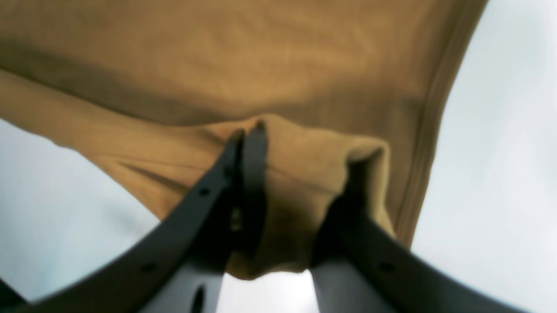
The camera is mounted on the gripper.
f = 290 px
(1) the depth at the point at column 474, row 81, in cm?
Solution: 16.7cm
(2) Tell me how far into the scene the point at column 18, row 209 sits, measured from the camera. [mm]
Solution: 317mm
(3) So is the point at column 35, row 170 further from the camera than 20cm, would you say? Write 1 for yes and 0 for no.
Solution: 1
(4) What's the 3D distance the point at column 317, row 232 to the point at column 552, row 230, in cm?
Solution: 14.6cm
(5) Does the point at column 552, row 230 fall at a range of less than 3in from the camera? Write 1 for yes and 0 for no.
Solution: 0
